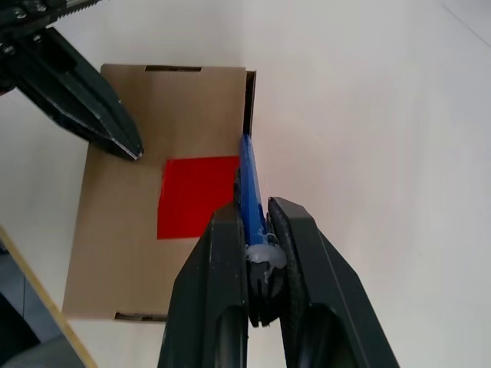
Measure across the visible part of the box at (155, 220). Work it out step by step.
Real span ≈ 13.1 cm
Edges: (139, 319), (181, 67)
Span in pixels = √((181 − 139)² + (319 − 67)²) = 255 px
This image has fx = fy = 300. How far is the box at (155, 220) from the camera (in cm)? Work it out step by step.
Depth = focal length × real span / span in pixels = 300 × 13.1 / 255 = 15.4 cm
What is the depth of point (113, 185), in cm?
15.0
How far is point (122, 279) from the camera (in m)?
0.13
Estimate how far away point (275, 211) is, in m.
0.08
